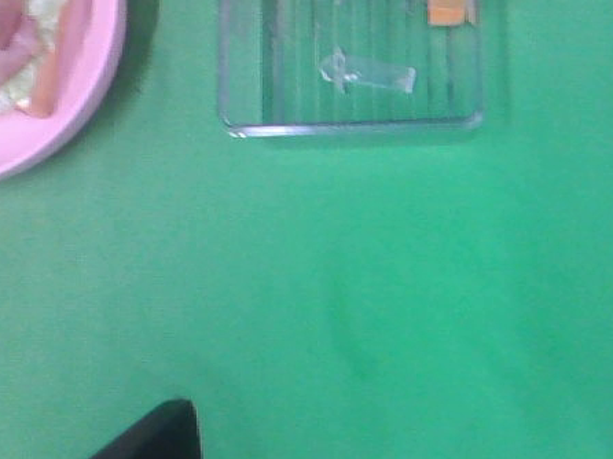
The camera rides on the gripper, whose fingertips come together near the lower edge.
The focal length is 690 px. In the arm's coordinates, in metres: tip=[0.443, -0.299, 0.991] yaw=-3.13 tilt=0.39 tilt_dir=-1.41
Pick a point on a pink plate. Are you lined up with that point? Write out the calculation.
Pink plate: at (7, 142)
Going straight down, the gripper lands at: (421, 327)
Offset right in the picture ≈ -0.237 m
Offset up in the picture ≈ 0.103 m
Picture right, in the arm's axes = (cos(yaw), sin(yaw)) = (cos(-3.13), sin(-3.13)) = (-1.000, -0.012)
Picture up, in the arm's axes = (-sin(yaw), cos(yaw)) = (0.012, -1.000)
Move = offset right * picture right + offset up * picture up = -0.237 * (-1.000, -0.012) + 0.103 * (0.012, -1.000) = (0.238, -0.100) m
Goal = tip + move = (0.443, -0.299) + (0.238, -0.100) = (0.681, -0.399) m
Length of the move = sqrt(0.238^2 + (-0.100)^2) = 0.258 m
Lined up (within 0.02 m)? 0.258 >= 0.02, so no
